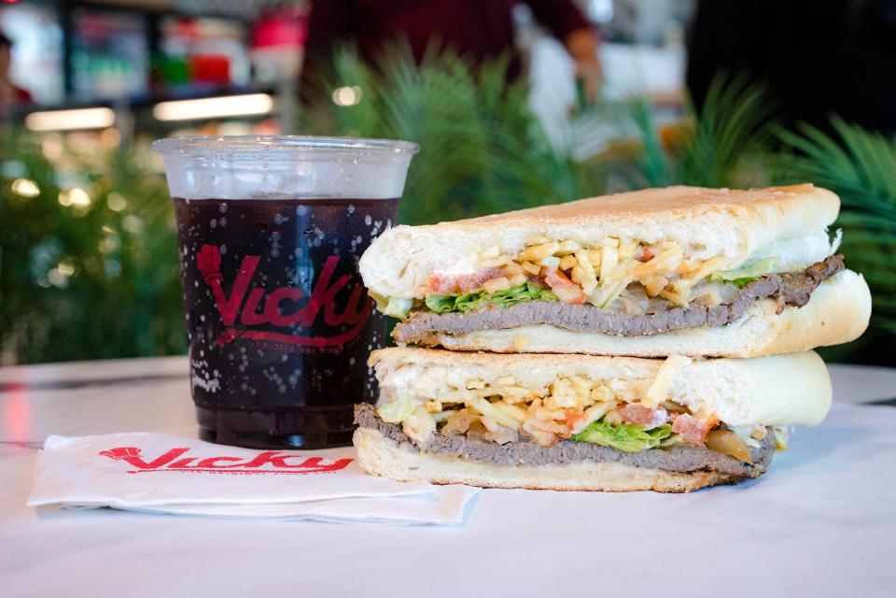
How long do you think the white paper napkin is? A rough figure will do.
about 14cm
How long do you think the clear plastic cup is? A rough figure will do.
about 11cm
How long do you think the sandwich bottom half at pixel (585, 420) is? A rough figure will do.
about 16cm
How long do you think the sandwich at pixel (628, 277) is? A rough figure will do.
about 17cm
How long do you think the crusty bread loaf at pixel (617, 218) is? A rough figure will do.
about 17cm
